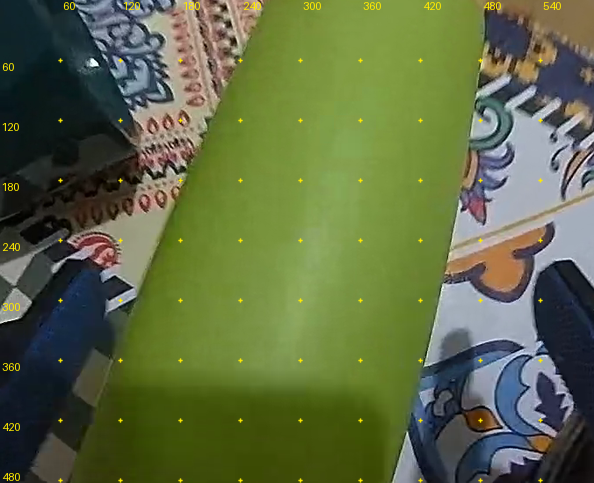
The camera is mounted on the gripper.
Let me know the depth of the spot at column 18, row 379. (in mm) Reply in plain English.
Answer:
77 millimetres from the camera.
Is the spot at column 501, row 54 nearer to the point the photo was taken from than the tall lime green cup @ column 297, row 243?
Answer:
no
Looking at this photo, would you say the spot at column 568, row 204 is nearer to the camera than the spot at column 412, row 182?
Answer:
no
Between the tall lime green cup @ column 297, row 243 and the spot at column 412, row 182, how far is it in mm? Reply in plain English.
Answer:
I get 27 millimetres.
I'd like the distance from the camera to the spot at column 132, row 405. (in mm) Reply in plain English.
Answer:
Somewhere near 94 millimetres.
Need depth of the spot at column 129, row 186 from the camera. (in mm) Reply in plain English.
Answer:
159 millimetres, roughly.
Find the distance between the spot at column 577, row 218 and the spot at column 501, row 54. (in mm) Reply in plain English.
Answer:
They're about 64 millimetres apart.
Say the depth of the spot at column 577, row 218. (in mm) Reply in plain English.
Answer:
The camera is 160 millimetres from the spot at column 577, row 218.
